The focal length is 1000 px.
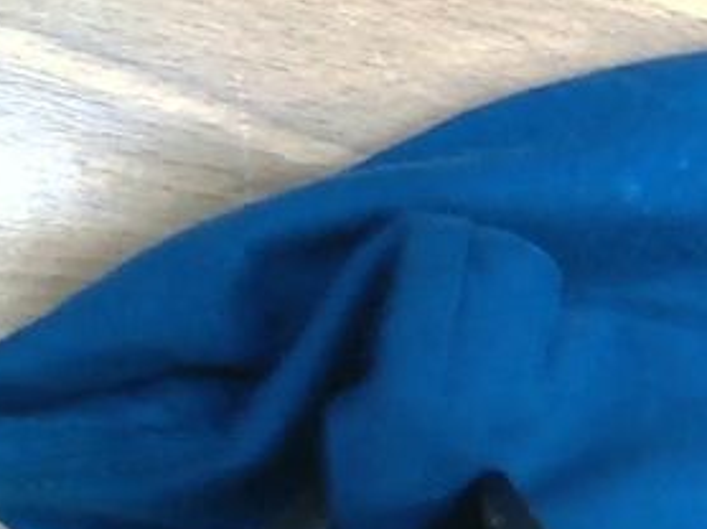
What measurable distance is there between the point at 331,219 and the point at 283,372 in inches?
0.93

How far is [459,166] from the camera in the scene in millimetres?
153

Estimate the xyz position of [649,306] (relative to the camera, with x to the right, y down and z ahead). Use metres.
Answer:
(0.049, 0.007, 0.162)

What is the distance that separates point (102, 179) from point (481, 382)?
0.07 m

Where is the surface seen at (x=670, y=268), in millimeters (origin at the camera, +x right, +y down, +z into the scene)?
(53, 1, 163)

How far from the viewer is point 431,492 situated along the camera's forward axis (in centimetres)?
13.1

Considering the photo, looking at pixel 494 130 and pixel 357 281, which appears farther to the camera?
pixel 494 130

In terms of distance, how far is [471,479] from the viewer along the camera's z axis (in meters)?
0.14

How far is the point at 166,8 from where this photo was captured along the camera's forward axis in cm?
15.9

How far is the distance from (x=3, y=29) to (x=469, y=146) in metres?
0.07

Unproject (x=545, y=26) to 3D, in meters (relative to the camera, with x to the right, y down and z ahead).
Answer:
(0.033, -0.040, 0.172)

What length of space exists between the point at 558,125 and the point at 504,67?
0.052 feet

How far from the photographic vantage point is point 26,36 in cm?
15.5

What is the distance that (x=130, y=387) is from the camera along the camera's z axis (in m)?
0.14

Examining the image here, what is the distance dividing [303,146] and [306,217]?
0.02 m

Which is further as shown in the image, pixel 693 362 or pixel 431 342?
pixel 693 362

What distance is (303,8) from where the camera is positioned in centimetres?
16.3

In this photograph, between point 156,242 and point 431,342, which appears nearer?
point 431,342

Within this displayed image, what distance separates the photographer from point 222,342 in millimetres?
144

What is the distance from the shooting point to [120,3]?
158 millimetres
